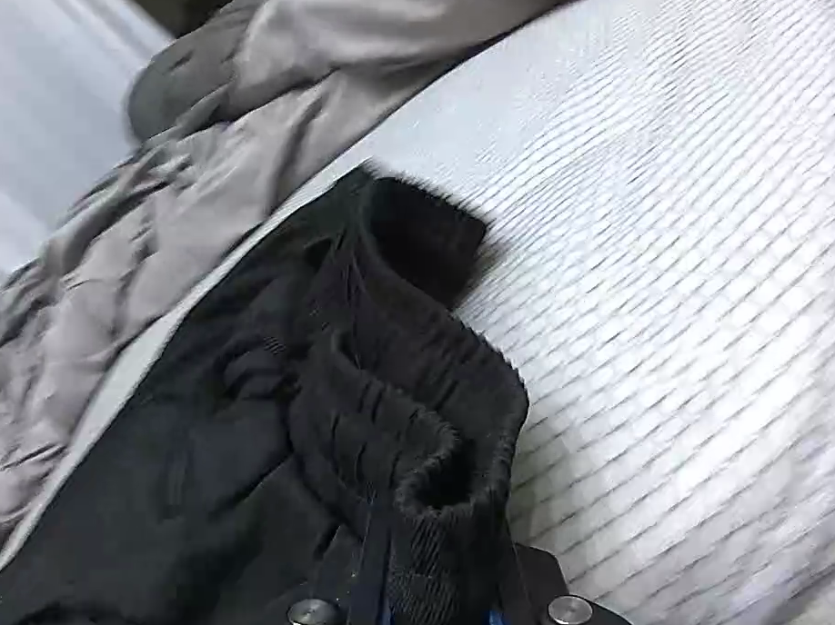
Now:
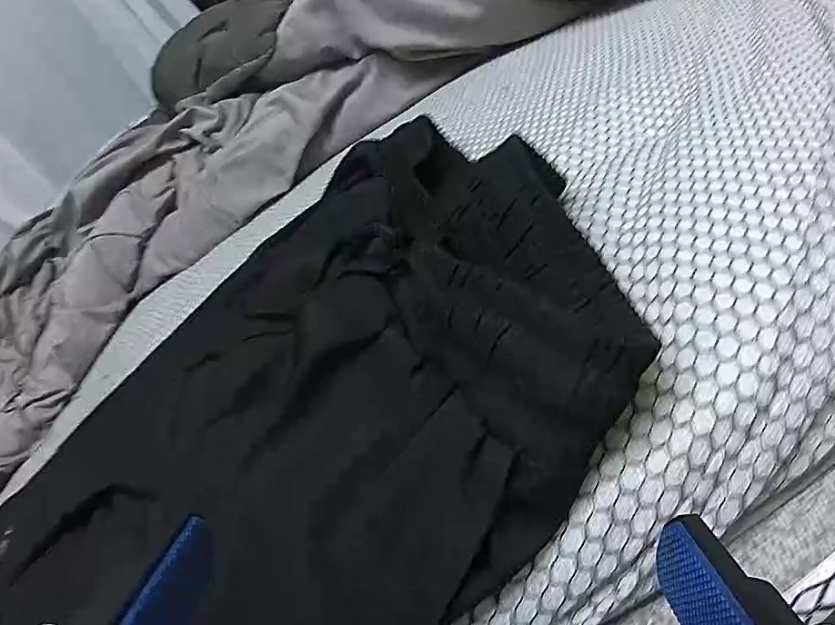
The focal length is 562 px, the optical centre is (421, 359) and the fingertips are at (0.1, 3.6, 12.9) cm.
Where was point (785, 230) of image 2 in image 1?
[797, 233]
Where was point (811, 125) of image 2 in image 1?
[817, 93]
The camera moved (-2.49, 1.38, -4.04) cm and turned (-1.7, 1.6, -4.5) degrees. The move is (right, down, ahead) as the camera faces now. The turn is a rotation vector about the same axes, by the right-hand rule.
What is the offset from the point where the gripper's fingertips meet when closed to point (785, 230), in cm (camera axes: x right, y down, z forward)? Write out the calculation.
Match in image 1: (797, 233)
Lens distortion: too large to triangulate
Estimated depth ≈ 17.9 cm
Right of the camera ≈ 14.0 cm
Down from the camera ≈ -5.0 cm
Offset = (right, down, depth) - fingertips = (14.0, -5.0, 17.9) - (0.1, 3.6, 12.9) = (13.9, -8.6, 5.0) cm
Would the fingertips close on that exact spot? no
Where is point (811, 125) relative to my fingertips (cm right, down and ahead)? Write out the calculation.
Match in image 1: (817, 93)
Lens distortion: too large to triangulate
Estimated depth ≈ 19.5 cm
Right of the camera ≈ 18.0 cm
Down from the camera ≈ -10.8 cm
Offset = (right, down, depth) - fingertips = (18.0, -10.8, 19.5) - (0.1, 3.6, 12.9) = (17.9, -14.4, 6.6) cm
Would the fingertips close on that exact spot? no
